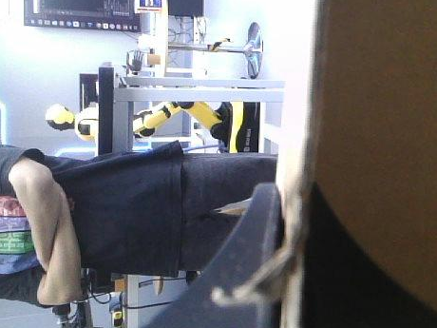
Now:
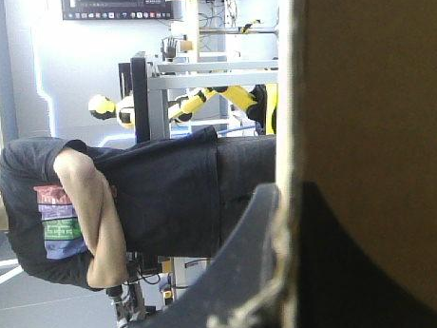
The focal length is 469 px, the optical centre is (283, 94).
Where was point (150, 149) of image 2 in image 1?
[113, 162]
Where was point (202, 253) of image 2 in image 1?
[161, 270]
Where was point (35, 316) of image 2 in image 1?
out of view
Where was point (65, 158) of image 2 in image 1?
[21, 167]
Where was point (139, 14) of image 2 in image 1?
[105, 25]
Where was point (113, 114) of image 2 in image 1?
[71, 125]
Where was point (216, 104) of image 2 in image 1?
[179, 121]
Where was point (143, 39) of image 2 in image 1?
[108, 51]
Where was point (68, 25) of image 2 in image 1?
[30, 31]
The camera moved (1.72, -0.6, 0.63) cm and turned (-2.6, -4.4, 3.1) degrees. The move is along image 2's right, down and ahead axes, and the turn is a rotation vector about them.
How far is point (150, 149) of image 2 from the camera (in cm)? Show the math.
Match in image 1: (113, 162)
Lens distortion: small
Without the rotation = (113, 162) rotated by (2.6, 4.4, -3.1) degrees = (157, 147)
Shift in x = 157 - 150 = 7 px, too small to triangulate
Depth ≈ 126.5 cm
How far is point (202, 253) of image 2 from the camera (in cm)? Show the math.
Match in image 1: (161, 270)
Lens distortion: small
Without the rotation = (161, 270) rotated by (2.6, 4.4, -3.1) degrees = (209, 249)
Shift in x = 209 - 202 = 7 px, too small to triangulate
Depth ≈ 127.9 cm
